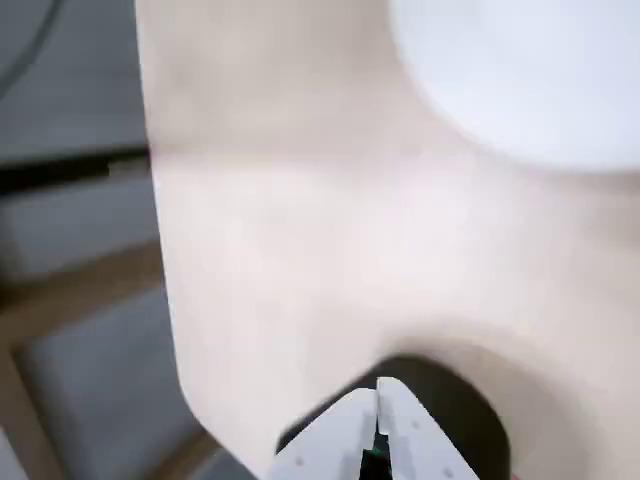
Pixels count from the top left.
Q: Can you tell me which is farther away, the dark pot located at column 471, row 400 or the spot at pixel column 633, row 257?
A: the dark pot located at column 471, row 400
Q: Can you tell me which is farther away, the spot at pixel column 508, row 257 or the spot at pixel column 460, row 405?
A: the spot at pixel column 460, row 405
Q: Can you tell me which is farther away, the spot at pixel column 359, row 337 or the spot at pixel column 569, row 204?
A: the spot at pixel column 359, row 337
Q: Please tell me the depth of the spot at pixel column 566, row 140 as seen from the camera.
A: 13.9 centimeters
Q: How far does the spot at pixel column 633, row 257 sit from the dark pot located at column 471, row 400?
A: 11.0 centimeters
